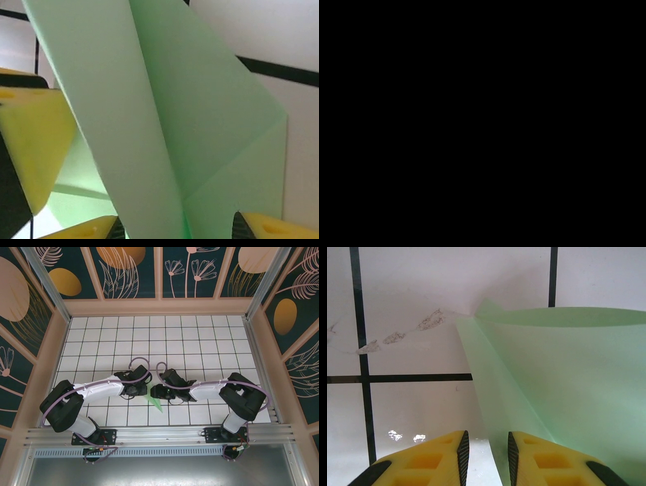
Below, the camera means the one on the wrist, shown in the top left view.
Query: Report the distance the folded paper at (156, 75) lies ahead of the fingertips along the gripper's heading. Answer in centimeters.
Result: Roughly 4.7 cm.
